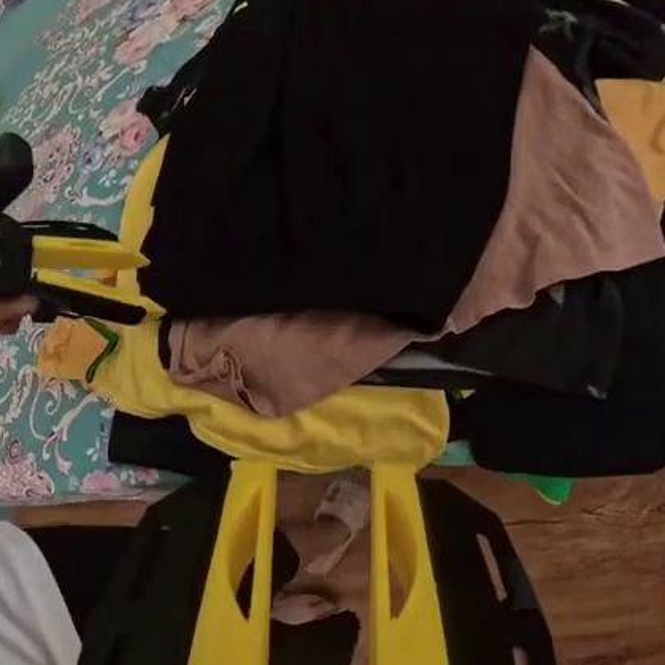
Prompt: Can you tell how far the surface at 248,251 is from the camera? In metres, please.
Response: roughly 0.548 m

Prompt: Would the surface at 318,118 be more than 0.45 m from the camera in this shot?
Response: yes

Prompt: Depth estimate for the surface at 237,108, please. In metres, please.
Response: roughly 0.630 m

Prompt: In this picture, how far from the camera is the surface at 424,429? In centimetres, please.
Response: roughly 51.3 cm

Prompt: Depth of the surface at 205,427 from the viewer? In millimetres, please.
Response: roughly 561 mm

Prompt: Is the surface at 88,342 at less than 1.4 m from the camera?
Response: yes

